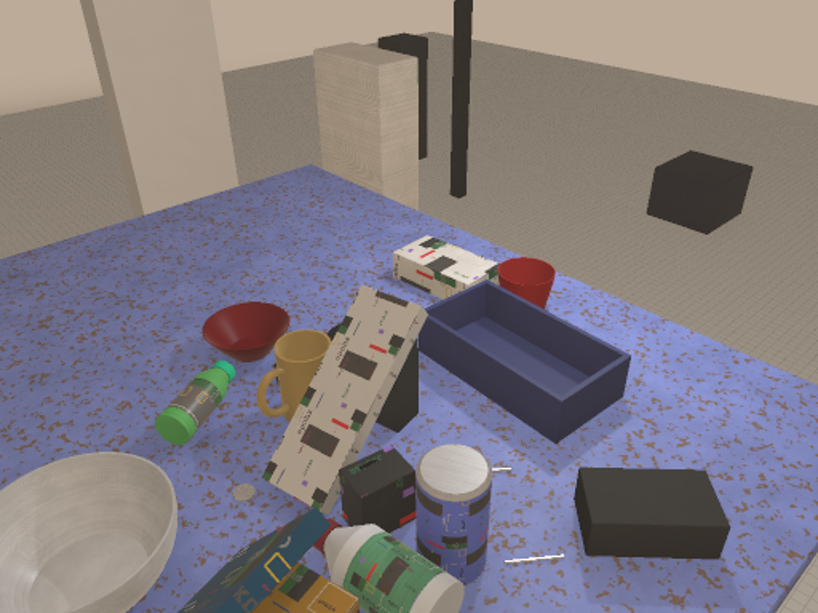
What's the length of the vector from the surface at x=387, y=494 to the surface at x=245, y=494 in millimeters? 170mm.
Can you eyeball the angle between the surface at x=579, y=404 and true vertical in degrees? 0 deg.
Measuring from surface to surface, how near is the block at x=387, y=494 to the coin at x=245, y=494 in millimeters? 101mm.
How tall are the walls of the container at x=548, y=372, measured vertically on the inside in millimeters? 57mm.
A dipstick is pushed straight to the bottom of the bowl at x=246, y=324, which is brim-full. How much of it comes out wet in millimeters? 39mm.
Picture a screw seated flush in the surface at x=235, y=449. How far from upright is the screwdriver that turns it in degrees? 0 deg.
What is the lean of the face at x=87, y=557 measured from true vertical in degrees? 90 deg.
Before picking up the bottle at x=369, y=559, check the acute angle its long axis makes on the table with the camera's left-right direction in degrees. 39 deg.
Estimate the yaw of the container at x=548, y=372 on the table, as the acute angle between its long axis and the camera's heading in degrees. 40 deg.
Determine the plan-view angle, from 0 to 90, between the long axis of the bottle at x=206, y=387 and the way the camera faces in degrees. 18 deg.
